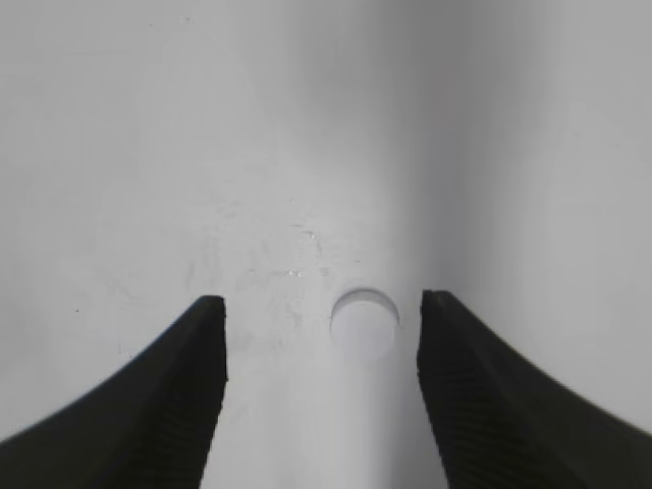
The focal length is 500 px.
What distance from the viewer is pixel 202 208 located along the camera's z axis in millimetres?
281

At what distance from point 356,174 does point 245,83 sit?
7.5 cm

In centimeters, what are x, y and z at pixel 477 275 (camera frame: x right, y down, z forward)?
(8.2, 2.7, 27.5)

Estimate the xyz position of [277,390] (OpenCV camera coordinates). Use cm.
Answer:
(-3.1, 10.0, 30.6)

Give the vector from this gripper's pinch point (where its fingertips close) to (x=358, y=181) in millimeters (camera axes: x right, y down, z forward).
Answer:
(17, -49, 147)

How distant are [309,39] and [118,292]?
18.2cm

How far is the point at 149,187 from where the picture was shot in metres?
0.28

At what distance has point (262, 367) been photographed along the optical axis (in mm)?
302

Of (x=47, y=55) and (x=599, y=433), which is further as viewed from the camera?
(x=47, y=55)

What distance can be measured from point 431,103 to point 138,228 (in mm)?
177

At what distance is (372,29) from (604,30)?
11.0 cm

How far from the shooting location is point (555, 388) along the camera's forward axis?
0.08 m

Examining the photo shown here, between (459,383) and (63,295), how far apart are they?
0.917 feet

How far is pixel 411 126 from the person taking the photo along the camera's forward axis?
0.26 m

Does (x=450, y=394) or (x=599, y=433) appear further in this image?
(x=450, y=394)

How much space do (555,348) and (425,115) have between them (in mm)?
149

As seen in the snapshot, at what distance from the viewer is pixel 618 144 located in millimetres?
251

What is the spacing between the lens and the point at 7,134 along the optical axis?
0.28 metres

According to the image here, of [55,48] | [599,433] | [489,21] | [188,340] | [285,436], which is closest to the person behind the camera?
[599,433]

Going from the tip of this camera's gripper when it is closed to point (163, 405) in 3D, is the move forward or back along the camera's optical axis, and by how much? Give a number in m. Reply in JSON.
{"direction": "back", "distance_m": 0.042}

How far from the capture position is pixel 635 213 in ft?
0.85

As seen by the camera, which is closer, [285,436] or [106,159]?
[106,159]

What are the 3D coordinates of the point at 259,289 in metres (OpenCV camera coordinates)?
(-0.040, 0.037, 0.290)

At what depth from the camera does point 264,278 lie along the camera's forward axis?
288mm

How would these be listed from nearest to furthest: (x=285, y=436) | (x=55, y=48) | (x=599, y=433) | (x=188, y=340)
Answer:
(x=599, y=433) < (x=188, y=340) < (x=55, y=48) < (x=285, y=436)

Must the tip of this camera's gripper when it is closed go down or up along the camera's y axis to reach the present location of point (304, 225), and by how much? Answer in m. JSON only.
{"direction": "up", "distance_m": 0.026}

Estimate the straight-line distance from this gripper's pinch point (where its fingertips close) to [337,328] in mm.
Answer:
165
